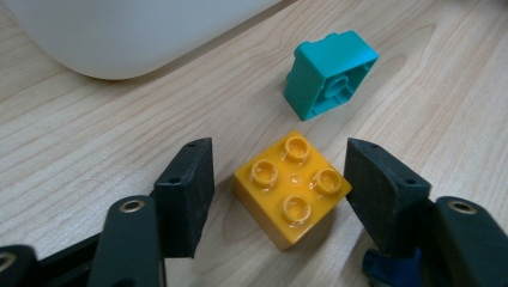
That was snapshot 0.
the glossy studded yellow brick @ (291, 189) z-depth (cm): 9.2
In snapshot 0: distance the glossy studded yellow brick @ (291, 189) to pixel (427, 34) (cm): 16.7
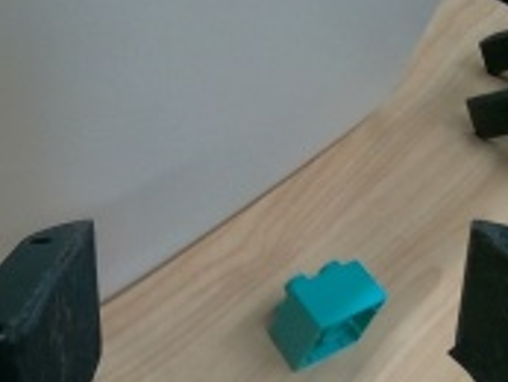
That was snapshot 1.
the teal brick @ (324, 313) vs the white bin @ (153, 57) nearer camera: white bin
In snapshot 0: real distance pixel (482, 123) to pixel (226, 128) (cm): 14.3
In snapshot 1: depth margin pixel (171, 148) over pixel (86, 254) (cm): 9.0
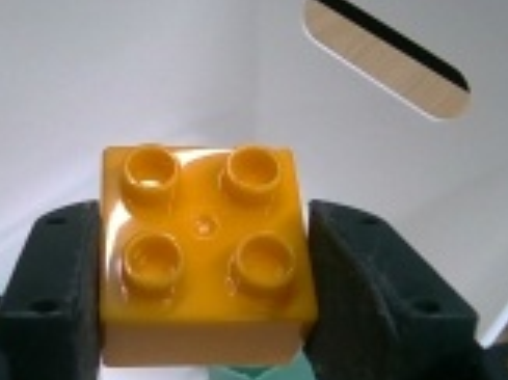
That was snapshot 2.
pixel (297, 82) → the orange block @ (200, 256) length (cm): 24.2
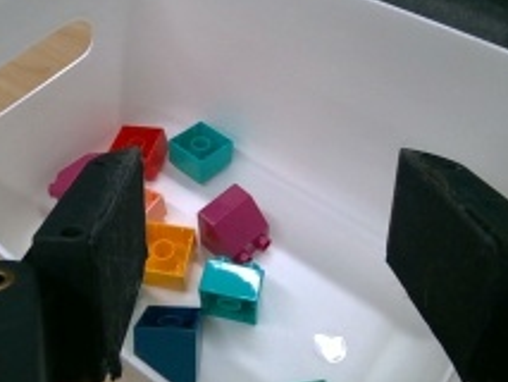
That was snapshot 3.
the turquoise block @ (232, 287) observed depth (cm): 27.2
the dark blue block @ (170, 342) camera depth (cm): 25.8
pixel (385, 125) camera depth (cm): 27.3
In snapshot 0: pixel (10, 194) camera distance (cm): 9.7
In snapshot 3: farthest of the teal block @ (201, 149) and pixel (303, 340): teal block @ (201, 149)
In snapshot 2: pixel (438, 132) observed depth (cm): 30.8
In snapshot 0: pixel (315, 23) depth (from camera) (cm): 17.0
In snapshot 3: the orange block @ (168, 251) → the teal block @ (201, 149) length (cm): 7.9
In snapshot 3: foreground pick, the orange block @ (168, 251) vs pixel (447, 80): pixel (447, 80)
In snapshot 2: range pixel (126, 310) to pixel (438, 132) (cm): 23.7
